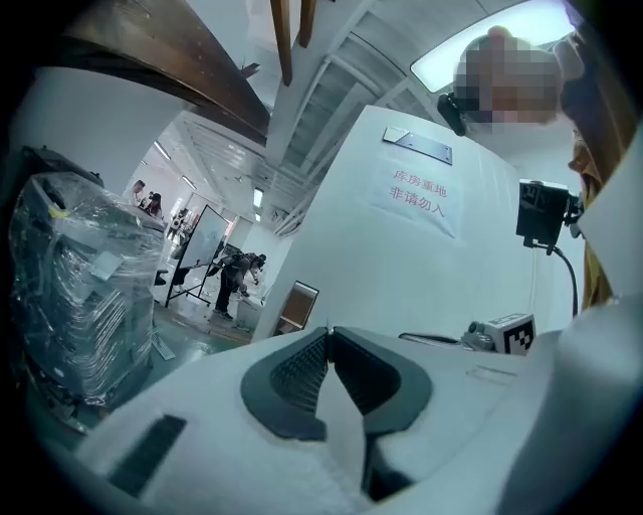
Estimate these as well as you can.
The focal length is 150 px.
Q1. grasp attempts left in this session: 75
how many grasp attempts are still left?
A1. 75 grasp attempts

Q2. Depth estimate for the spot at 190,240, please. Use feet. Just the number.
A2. 4.9

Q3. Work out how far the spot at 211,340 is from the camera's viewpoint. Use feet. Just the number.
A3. 5.0

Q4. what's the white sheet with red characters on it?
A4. it's a sign written in chinese.

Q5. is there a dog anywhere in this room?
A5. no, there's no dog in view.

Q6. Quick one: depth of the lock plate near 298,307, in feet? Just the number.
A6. 1.3

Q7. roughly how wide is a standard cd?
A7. about 12 cm across

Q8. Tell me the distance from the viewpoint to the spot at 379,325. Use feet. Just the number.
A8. 1.2

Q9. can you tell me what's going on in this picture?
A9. it's a wide-angle view from a gripper in a bright white workspace, with a person close by on the right and a few more people in the background.

